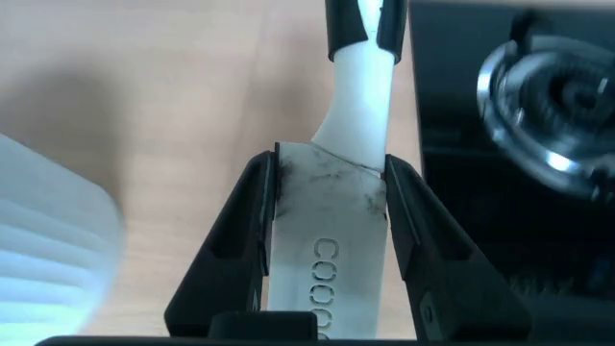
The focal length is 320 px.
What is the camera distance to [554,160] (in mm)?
353

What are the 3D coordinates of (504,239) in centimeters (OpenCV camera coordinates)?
(20.4, 7.0, 32.0)

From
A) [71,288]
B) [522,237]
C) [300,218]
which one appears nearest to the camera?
[300,218]

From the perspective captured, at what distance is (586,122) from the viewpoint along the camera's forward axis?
14.29 inches

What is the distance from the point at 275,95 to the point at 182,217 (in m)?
0.183

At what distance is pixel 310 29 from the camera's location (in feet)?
1.391

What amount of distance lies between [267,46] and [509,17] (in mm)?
355

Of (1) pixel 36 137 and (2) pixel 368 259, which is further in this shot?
(1) pixel 36 137

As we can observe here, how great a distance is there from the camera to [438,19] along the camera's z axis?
45.3 cm

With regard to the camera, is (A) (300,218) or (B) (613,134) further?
(B) (613,134)

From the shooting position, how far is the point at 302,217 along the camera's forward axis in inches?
4.66

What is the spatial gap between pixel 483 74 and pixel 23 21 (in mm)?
635

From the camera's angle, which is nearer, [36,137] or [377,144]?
[377,144]

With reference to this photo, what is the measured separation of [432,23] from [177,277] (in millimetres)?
469

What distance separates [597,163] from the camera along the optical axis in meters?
0.350

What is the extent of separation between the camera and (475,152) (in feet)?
1.192

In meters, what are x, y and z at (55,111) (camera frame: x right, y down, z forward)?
(-0.310, -0.074, 0.383)

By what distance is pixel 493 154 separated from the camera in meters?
0.362

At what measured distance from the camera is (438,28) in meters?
0.447

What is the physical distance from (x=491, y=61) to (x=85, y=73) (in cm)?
53.9

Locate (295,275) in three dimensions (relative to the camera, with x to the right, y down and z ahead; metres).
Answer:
(-0.004, 0.040, 0.120)

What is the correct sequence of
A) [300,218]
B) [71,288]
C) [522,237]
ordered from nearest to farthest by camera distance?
[300,218] → [71,288] → [522,237]

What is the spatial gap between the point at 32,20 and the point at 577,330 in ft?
2.442
